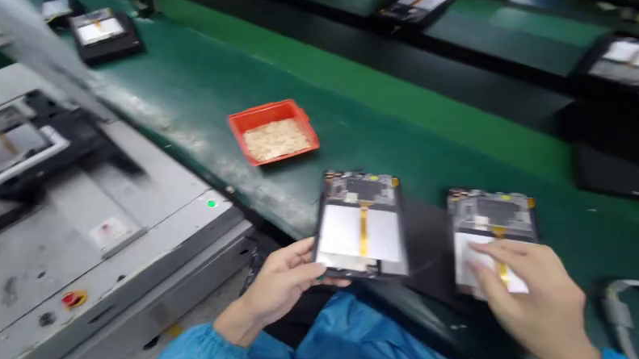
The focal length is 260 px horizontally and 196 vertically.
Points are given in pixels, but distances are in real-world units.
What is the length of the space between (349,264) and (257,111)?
36.1cm

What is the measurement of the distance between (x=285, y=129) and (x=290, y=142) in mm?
41

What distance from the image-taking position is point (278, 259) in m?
0.32

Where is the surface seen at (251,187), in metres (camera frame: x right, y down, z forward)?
(-0.123, 0.020, 0.458)

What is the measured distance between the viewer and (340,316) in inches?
19.38

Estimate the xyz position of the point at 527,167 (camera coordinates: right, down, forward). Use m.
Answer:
(0.336, -0.026, 0.442)

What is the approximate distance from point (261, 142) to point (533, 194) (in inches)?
18.23

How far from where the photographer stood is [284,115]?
0.47 metres

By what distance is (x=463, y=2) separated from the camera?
30.00 inches

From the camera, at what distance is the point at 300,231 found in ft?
1.31

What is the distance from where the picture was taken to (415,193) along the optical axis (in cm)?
42.5

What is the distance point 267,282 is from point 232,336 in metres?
0.08

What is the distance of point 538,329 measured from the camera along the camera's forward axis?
0.816 ft

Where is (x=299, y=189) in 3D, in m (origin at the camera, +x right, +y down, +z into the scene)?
(-0.037, 0.022, 0.455)

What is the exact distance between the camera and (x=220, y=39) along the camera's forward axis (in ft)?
2.15

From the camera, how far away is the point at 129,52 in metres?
0.61

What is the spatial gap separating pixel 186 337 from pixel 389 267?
256 millimetres
